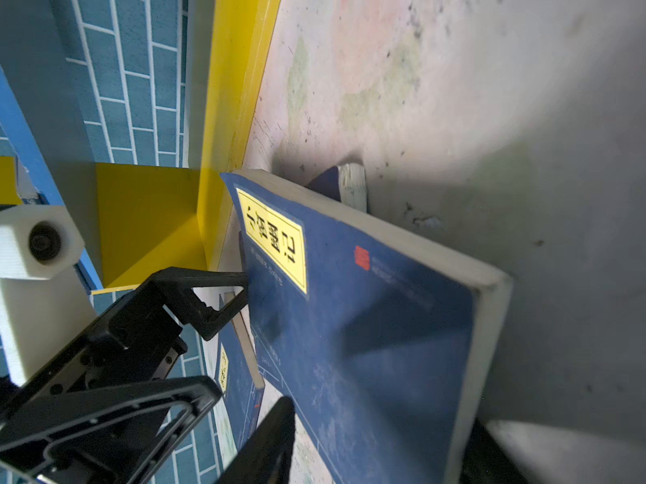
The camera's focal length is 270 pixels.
Q: Quick one: in the hand's frame, is the book at pixel x=377, y=311 up or down from the tool line, and how far?
A: I'd say 1.5 inches up.
Q: How far must I translate sideways so my jaws align with the book at pixel x=377, y=311?
A: That's 0.2 inches right.
